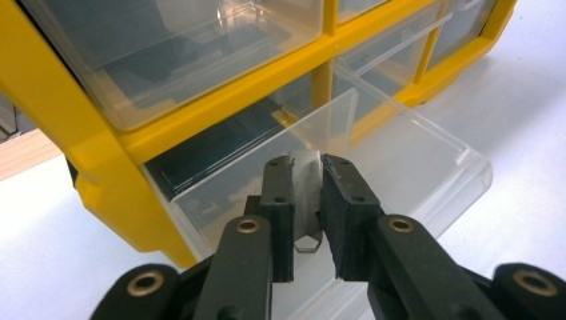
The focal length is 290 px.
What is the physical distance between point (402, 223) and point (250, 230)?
3.8 centimetres

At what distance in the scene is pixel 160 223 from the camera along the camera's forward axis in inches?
5.71

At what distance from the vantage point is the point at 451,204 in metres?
0.22

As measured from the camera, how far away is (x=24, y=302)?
198 mm

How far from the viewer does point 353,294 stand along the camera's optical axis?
0.19 m

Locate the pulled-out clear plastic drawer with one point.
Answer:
(374, 160)

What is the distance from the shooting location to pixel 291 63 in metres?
0.15

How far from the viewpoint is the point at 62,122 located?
0.09 metres

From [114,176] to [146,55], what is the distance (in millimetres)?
48

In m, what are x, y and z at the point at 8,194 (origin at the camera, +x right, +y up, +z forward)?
(-0.242, -0.030, 0.254)

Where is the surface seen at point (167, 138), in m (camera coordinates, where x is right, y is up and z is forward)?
(-0.050, 0.010, 0.125)

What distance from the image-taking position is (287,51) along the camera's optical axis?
5.86 inches

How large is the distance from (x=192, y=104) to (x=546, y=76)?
367mm

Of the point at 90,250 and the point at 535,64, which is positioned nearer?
the point at 90,250

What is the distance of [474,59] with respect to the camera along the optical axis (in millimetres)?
306

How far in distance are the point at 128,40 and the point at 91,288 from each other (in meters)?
0.18

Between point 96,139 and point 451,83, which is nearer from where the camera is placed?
point 96,139

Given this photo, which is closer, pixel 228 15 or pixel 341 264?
pixel 341 264
